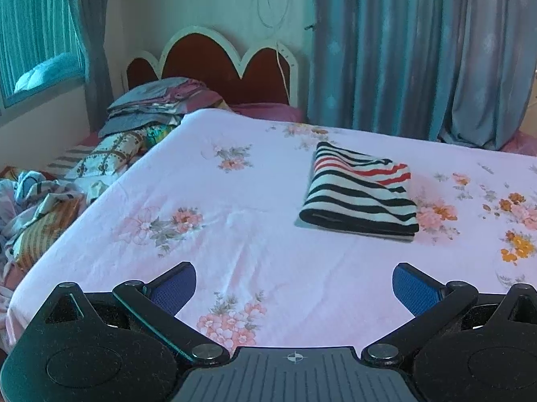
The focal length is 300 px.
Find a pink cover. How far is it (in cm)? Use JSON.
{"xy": [225, 186], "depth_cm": 64.9}
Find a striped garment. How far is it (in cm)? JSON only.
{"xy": [356, 191], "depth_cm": 60.2}
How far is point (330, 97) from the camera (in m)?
1.837
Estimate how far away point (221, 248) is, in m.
0.495
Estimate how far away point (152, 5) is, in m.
1.689
